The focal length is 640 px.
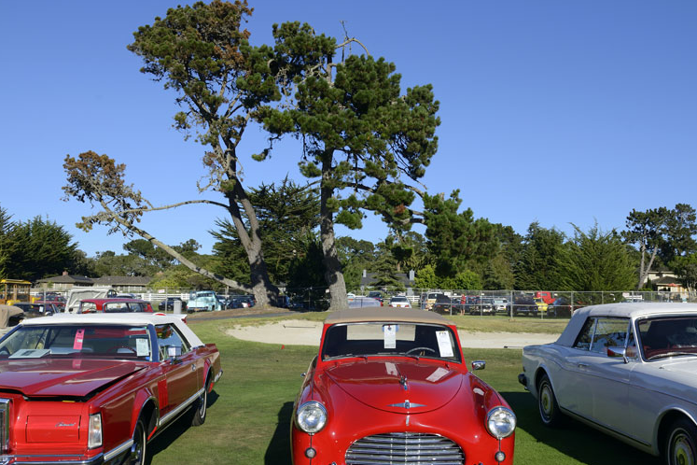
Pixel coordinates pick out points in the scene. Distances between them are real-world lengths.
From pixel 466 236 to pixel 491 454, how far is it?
3188 cm

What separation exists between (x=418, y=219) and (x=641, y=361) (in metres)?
31.8

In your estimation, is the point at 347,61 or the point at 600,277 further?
the point at 600,277

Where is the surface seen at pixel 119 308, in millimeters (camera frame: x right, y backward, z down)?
(-5744, -16183, 1917)

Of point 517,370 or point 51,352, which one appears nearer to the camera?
point 51,352

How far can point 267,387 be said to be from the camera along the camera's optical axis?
11564mm

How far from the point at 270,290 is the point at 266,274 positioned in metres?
1.34

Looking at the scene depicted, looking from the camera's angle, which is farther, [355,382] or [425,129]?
[425,129]

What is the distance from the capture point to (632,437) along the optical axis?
5.86 meters

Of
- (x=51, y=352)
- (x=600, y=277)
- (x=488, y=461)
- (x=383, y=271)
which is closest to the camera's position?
(x=488, y=461)

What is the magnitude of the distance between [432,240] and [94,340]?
100ft

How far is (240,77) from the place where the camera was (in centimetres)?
3911

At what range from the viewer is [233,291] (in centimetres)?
6493

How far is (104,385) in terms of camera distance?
5246 millimetres

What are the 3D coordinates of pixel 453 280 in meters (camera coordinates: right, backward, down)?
(8.08, -48.44, 3.68)

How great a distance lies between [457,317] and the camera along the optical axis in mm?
34626

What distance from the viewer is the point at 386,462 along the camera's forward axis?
453 cm

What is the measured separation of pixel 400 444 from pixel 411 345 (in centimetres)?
179

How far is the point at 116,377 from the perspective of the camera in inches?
218

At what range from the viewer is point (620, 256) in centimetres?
4413

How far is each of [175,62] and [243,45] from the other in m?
4.37

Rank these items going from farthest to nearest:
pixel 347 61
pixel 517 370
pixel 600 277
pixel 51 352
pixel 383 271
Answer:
1. pixel 383 271
2. pixel 600 277
3. pixel 347 61
4. pixel 517 370
5. pixel 51 352

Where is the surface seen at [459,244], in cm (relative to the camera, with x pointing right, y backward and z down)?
(628, -3579, 66)
